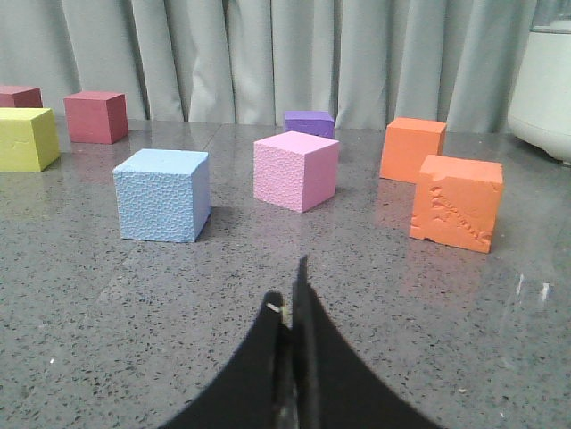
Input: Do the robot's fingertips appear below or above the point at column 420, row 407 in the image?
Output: above
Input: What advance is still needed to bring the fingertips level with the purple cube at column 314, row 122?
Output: 439 mm
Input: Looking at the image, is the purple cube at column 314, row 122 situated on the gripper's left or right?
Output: right
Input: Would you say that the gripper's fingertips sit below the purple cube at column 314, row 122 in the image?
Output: yes
